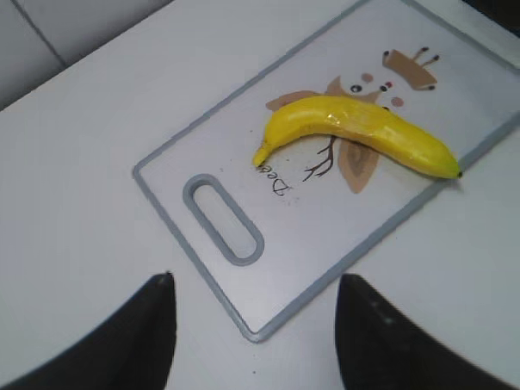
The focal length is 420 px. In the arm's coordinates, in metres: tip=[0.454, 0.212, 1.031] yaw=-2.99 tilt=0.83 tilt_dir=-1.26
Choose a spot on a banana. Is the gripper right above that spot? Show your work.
Banana: at (349, 118)
Going straight down, the gripper lands at: (304, 370)
Error right in the picture ~ 0.054 m
Error up in the picture ~ 0.215 m
Picture right, in the arm's axes = (cos(yaw), sin(yaw)) = (cos(-2.99), sin(-2.99)) = (-0.989, -0.151)
Picture up, in the arm's axes = (-sin(yaw), cos(yaw)) = (0.151, -0.989)
Move = error right * picture right + error up * picture up = 0.054 * (-0.989, -0.151) + 0.215 * (0.151, -0.989) = (-0.021, -0.221) m
New position = tip + move = (0.454, 0.212) + (-0.021, -0.221) = (0.433, -0.009) m
Distance to move = sqrt((-0.021)**2 + (-0.221)**2) = 0.222 m
Lined up (within 0.02 m)? 0.222 >= 0.02, so no
